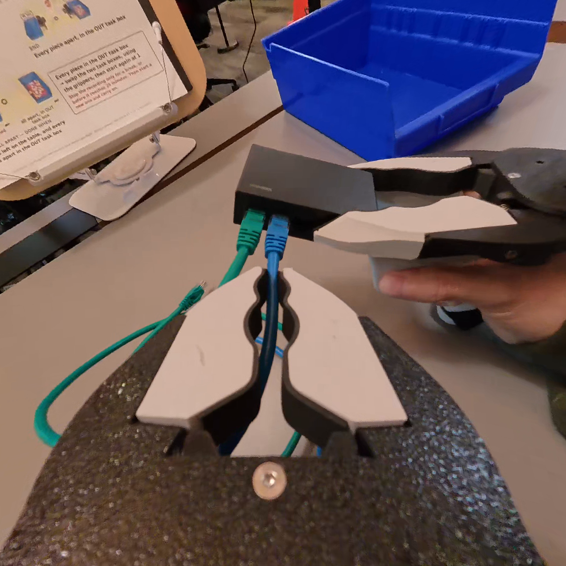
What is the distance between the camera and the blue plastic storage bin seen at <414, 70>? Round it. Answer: Around 46 centimeters.
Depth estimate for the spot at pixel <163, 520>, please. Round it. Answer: Its depth is about 4 centimeters.
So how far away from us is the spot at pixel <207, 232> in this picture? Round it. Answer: The camera is 37 centimeters from the spot at pixel <207, 232>.
